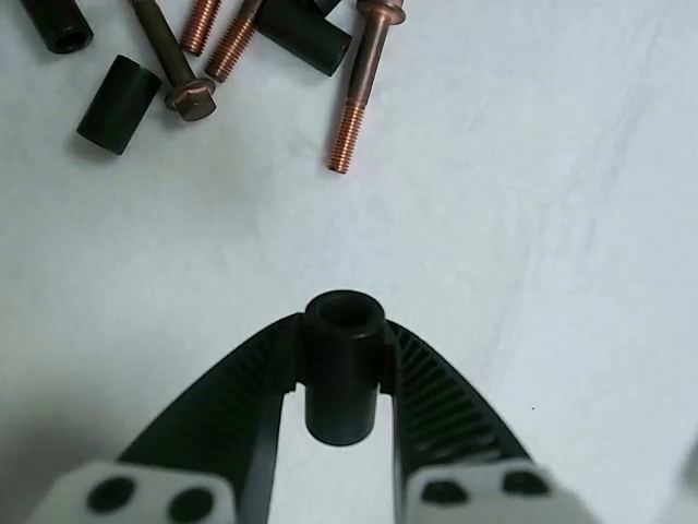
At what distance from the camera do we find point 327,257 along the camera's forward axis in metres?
0.21

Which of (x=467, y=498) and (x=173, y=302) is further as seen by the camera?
(x=173, y=302)

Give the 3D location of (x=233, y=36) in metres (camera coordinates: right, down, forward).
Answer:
(-0.049, -0.088, 0.194)

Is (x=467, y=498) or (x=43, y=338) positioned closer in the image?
(x=467, y=498)

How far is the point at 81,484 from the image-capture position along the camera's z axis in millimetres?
74

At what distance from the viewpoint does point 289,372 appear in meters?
0.12

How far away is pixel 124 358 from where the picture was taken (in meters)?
0.20

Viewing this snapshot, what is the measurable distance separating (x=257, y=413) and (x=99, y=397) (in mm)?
143

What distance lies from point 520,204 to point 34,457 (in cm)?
23.4

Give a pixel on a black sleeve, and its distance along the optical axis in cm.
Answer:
(344,370), 12.7 cm

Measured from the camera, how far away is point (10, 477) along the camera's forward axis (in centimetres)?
20.3

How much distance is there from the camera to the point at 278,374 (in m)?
0.12

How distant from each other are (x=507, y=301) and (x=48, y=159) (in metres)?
0.20

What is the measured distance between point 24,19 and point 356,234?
0.512 feet

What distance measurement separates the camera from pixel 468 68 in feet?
0.70

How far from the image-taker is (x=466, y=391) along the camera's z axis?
105mm

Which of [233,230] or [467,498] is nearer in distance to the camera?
[467,498]

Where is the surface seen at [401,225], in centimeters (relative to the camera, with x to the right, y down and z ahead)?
(1.9, -1.6, 21.5)
